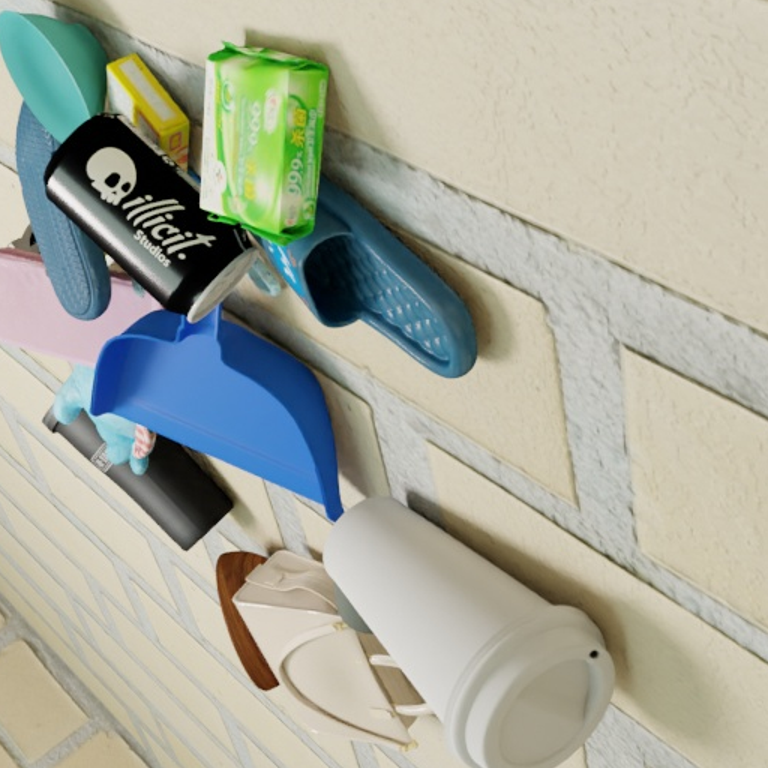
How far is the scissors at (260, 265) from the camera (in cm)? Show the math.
Edges: (197, 174), (276, 297)
Actual size across the line of sight ≈ 11.0 cm
Apparent size = √((276 - 197)² + (297 - 174)²) = 146 px
Focal length ≈ 1380 px
Distance from the camera = focal length · actual size / apparent size = 1380 · 11.0 / 146 = 104.0 cm
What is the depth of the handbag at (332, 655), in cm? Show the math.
Edges: (233, 551), (381, 745)
Actual size across the line of sight ≈ 22.9 cm
Apparent size = √((381 - 233)² + (745 - 551)²) = 244 px
Distance from the camera = focal length · actual size / apparent size = 1380 · 22.9 / 244 = 129.5 cm
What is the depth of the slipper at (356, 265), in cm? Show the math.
Edges: (310, 231), (466, 374)
Actual size across the line of sight ≈ 13.5 cm
Apparent size = √((466 - 310)² + (374 - 231)²) = 212 px
Distance from the camera = focal length · actual size / apparent size = 1380 · 13.5 / 212 = 87.9 cm
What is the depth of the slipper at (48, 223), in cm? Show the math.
Edges: (19, 114), (101, 314)
Actual size across the line of sight ≈ 18.2 cm
Apparent size = √((101 - 19)² + (314 - 114)²) = 216 px
Distance from the camera = focal length · actual size / apparent size = 1380 · 18.2 / 216 = 116.3 cm
